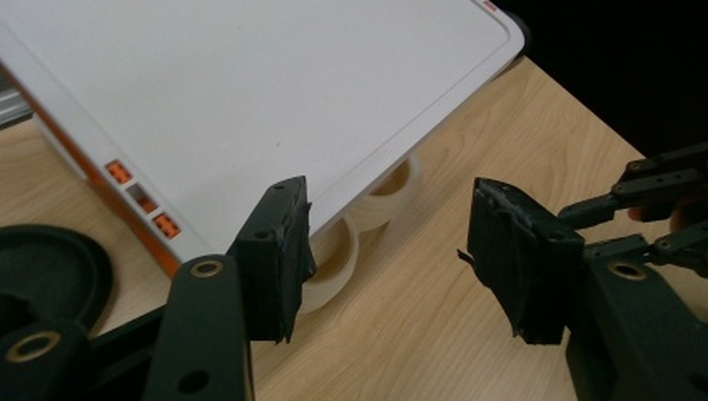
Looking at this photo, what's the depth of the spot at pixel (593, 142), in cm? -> 47.9 centimeters.
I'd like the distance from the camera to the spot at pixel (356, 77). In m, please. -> 0.179 meters.
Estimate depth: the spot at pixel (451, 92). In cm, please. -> 18.9 centimeters.
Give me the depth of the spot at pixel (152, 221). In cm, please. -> 12.1 centimeters.
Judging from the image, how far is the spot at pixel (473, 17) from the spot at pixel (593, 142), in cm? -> 35.2 centimeters.
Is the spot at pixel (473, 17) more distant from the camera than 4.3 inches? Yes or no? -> Yes.
